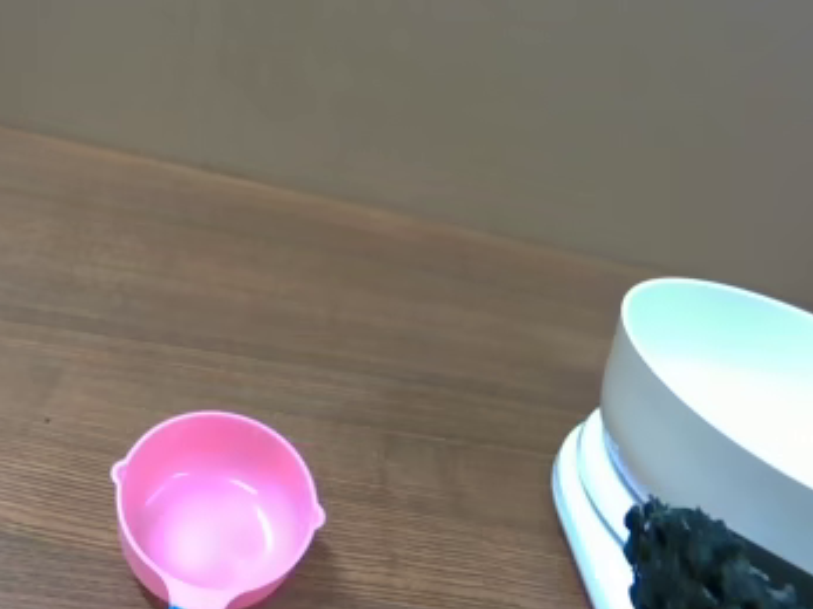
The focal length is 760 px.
The forward distance from the fingertips along the approach axis to the scoop at column 214, row 528 is 155 mm.
